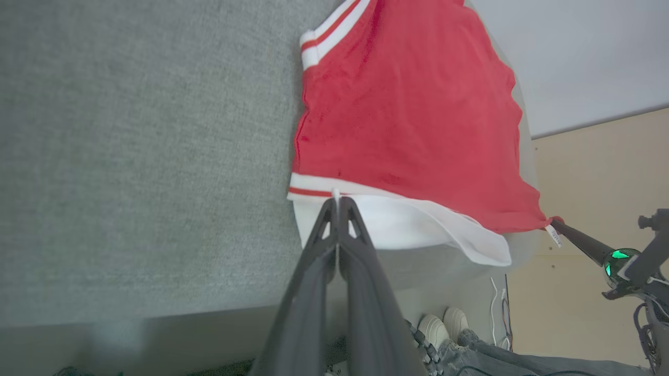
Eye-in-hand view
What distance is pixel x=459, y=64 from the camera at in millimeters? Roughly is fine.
298

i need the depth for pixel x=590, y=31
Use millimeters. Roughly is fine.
661

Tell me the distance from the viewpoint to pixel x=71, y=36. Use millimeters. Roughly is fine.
103

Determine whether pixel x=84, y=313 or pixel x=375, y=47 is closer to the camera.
pixel x=84, y=313

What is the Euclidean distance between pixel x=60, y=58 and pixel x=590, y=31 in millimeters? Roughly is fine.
1106

